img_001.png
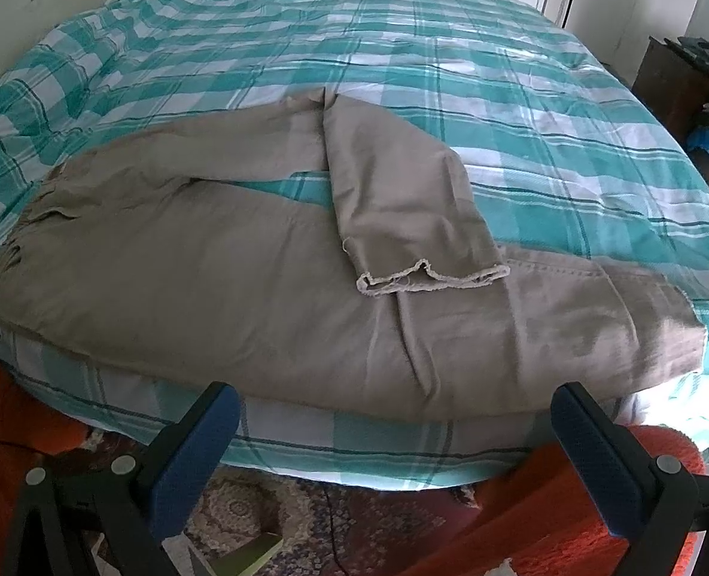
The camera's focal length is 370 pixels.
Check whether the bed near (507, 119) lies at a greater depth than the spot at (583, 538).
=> yes
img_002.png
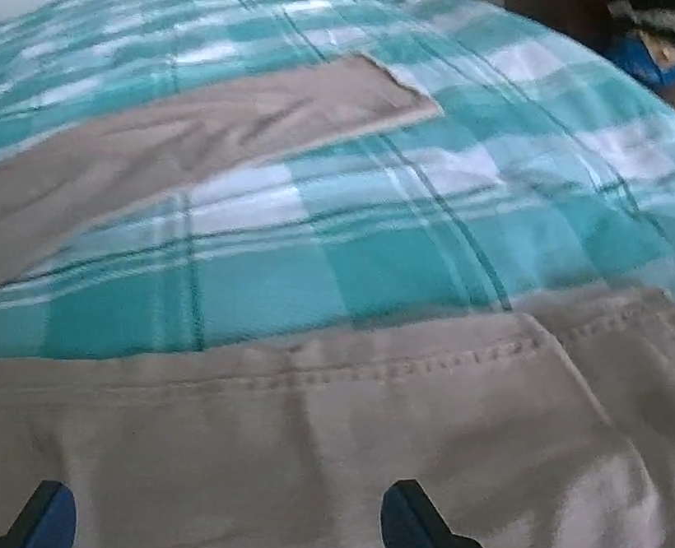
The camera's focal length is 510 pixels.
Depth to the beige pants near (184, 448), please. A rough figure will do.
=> That's 21 centimetres.
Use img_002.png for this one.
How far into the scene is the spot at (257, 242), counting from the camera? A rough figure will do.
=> The camera is 33 centimetres from the spot at (257, 242).
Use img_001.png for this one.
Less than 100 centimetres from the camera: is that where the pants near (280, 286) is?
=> yes
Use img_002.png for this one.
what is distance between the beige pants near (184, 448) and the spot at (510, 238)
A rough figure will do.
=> They're about 24 centimetres apart.
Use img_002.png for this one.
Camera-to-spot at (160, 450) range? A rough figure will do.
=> 21 centimetres from the camera.
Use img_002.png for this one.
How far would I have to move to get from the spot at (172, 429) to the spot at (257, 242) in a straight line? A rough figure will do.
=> Just about 15 centimetres.
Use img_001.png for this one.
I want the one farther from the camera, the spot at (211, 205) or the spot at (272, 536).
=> the spot at (272, 536)
